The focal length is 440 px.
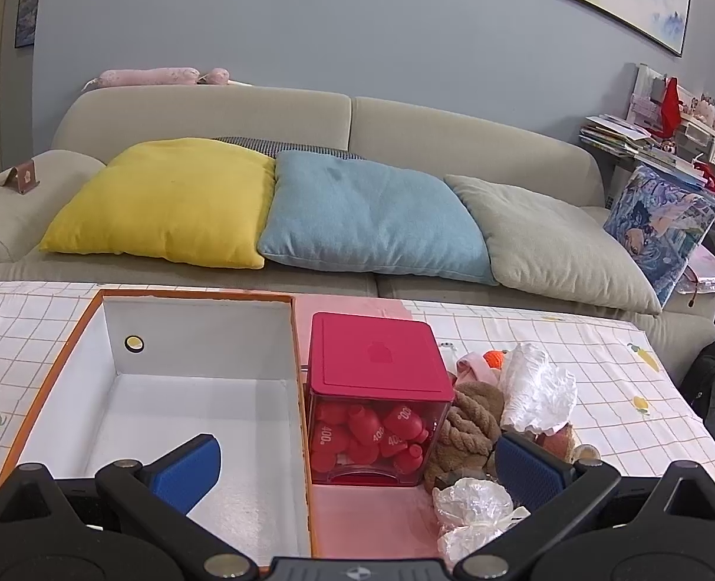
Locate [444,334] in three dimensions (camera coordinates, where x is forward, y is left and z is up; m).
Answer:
(0.654, -0.132, -0.065)

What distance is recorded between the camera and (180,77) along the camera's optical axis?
1317mm

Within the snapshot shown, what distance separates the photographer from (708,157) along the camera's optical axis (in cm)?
141.8

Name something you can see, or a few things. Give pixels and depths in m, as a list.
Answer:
- open orange box (191, 388): 0.470 m
- brown cloth (465, 426): 0.410 m

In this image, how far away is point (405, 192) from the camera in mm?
862

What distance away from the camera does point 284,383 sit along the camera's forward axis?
500 millimetres

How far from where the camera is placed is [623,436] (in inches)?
19.75

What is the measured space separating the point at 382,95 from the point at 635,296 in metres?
1.098

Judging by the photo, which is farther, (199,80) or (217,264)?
(199,80)

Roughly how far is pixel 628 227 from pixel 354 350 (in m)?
1.022

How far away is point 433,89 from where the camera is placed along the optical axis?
4.898 ft

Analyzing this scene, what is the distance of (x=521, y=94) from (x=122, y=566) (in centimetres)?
181.7

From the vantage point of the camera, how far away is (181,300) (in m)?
0.438

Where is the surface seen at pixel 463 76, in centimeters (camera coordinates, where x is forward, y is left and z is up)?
(147.6, -38.9, 80.8)

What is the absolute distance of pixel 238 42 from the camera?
1.331 meters

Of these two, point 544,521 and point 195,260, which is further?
point 195,260

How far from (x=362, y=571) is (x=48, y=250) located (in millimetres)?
873

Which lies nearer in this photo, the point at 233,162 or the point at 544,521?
the point at 544,521
